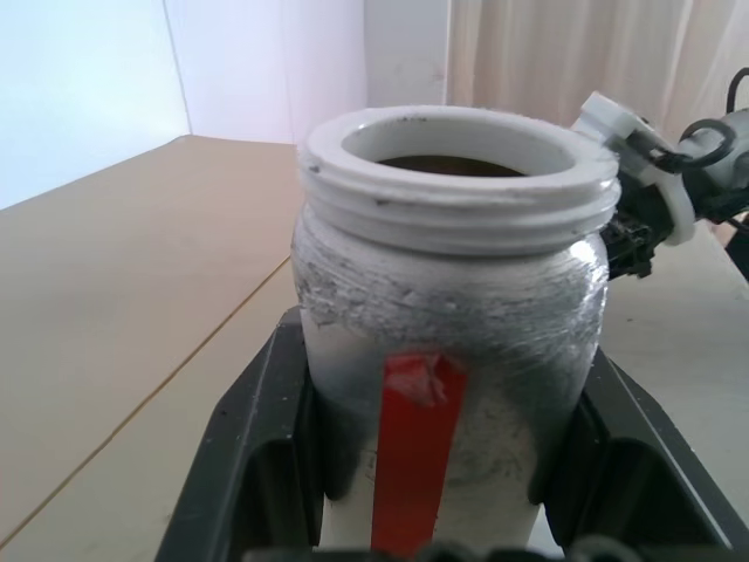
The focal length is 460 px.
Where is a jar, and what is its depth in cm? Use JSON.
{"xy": [451, 272], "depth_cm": 5.2}
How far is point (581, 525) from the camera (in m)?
0.065
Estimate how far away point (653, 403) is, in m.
0.065
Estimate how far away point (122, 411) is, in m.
0.253
